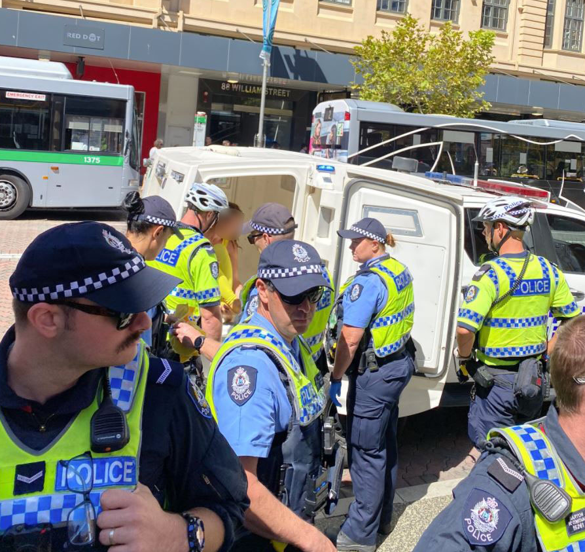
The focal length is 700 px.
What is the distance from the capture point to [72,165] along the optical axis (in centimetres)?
1637

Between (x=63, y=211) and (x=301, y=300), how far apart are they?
16617 mm

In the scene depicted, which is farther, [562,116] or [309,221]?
[562,116]

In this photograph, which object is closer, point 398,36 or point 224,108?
point 398,36

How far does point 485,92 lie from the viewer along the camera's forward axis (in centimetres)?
2403

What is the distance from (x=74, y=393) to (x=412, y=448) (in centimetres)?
478

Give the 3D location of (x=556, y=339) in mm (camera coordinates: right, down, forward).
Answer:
(788, 189, 2083)

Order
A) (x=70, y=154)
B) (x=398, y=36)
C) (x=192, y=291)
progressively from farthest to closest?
(x=398, y=36) > (x=70, y=154) > (x=192, y=291)

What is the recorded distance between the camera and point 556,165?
702 inches

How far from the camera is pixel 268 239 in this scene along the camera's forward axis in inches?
178

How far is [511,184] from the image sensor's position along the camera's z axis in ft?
22.5

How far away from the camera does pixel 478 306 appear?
4.28 m

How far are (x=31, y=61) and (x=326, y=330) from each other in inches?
555

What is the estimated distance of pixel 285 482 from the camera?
8.22 ft

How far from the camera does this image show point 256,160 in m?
5.21

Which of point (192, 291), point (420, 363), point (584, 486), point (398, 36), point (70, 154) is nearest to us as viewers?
point (584, 486)

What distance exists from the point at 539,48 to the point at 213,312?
27325mm

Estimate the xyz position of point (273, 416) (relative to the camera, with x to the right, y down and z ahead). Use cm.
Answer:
(-7, 49, 243)

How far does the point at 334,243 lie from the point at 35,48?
1811 centimetres

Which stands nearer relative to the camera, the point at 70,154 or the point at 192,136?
the point at 70,154

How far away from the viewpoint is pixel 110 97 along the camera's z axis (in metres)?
16.3

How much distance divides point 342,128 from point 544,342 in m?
12.2

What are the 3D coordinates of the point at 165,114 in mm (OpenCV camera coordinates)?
(-4498, -5689, 24653)
